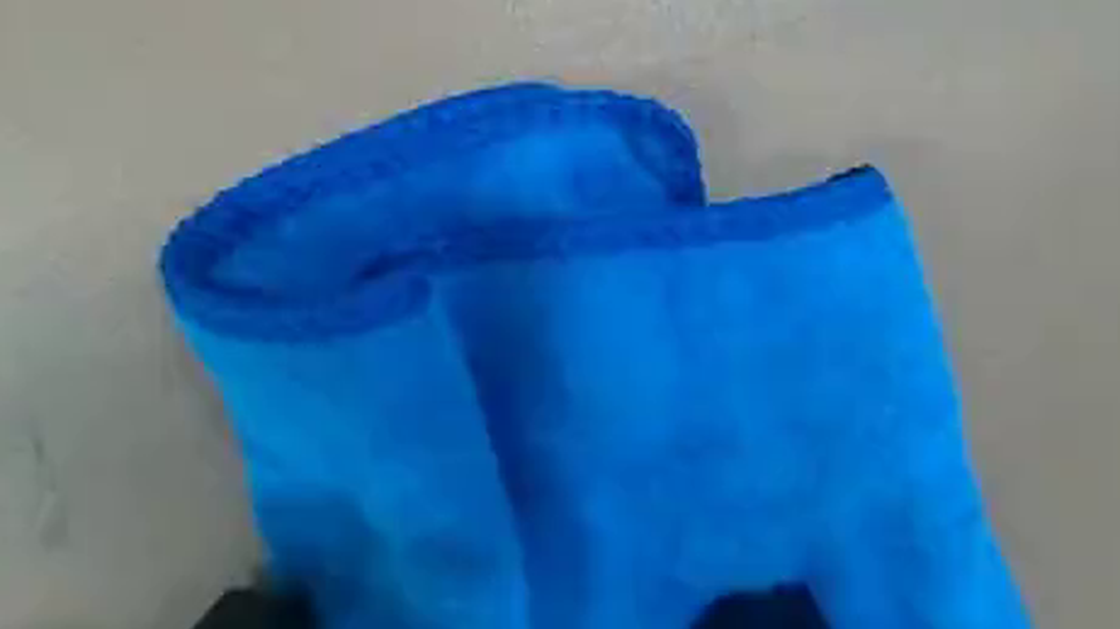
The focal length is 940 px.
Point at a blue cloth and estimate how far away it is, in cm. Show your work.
Pixel: (555, 401)
Endpoints: (276, 567), (955, 410)
Apparent size = √((955 − 276)² + (567 − 410)²) = 697 px
Physical size ≈ 10.2 cm
Depth = focal length × physical size / apparent size = 940 × 10.2 / 697 = 13.8 cm
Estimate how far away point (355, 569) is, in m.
0.131
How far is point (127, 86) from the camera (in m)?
0.143
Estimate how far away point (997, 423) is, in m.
0.160
